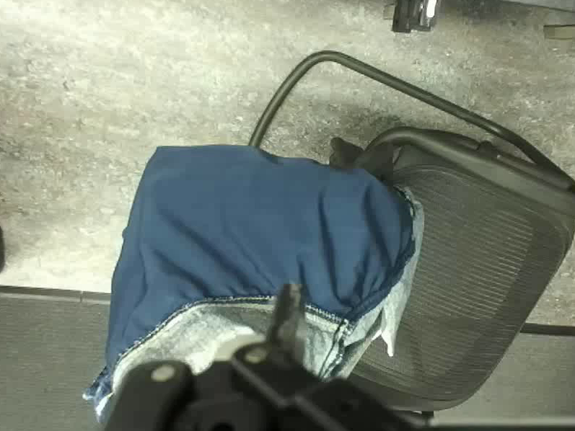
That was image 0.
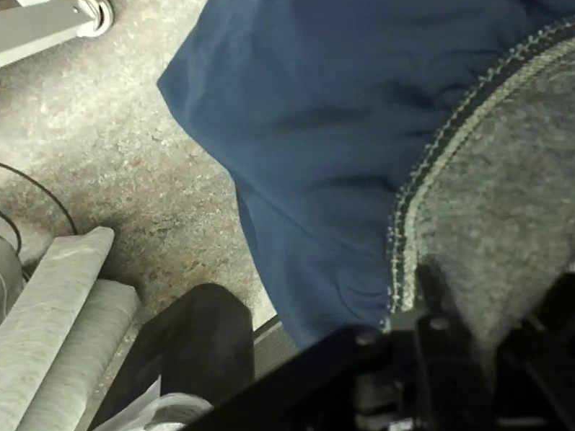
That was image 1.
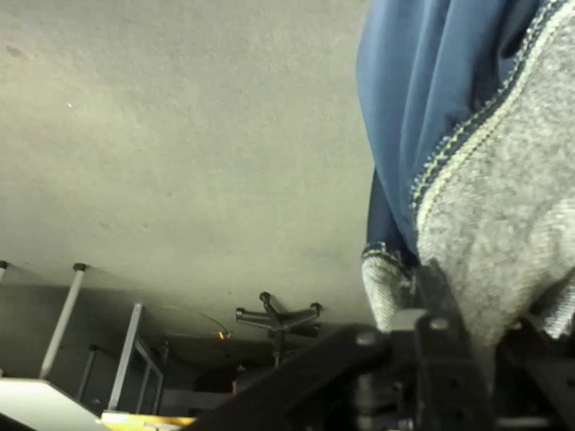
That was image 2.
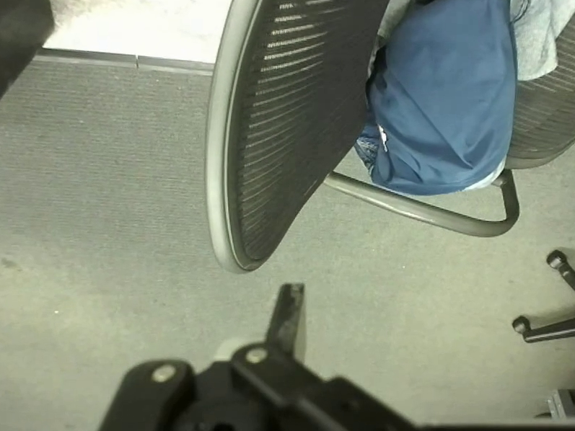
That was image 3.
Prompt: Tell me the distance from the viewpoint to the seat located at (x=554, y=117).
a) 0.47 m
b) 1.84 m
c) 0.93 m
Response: c)

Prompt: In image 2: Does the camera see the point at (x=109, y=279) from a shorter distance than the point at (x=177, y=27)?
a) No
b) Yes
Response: a)

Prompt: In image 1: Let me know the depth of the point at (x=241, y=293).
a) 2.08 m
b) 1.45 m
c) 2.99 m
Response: b)

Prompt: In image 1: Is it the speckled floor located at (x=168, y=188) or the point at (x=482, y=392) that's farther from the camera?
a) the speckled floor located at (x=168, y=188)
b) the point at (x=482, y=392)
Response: a)

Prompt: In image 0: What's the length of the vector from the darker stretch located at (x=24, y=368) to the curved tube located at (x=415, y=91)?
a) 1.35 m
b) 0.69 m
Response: a)

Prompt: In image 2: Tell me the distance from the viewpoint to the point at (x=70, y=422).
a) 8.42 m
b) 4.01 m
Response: b)

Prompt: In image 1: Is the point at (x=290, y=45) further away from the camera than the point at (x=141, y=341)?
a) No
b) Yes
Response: a)

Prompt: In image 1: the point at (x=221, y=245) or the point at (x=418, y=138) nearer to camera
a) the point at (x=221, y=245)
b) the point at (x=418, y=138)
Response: b)

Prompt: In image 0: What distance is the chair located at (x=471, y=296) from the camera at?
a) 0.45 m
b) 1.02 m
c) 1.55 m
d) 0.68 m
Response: b)

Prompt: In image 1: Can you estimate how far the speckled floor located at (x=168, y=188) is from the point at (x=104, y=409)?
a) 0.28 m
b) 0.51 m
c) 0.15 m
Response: b)

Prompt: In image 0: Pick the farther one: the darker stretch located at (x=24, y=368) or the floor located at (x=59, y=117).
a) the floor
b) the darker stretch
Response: b)

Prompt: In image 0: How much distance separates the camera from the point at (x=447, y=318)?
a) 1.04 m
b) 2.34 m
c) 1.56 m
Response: a)

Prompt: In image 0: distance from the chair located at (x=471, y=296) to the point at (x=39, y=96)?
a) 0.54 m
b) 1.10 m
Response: b)

